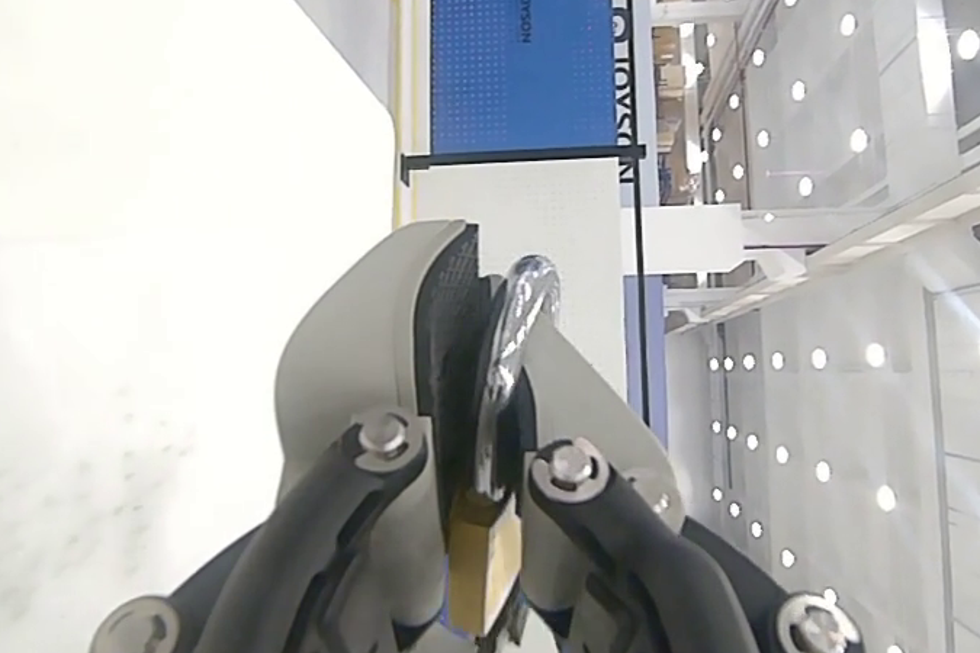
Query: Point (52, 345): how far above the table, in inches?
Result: approximately 0.0 inches
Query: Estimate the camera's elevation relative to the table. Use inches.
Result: approximately 8.3 inches
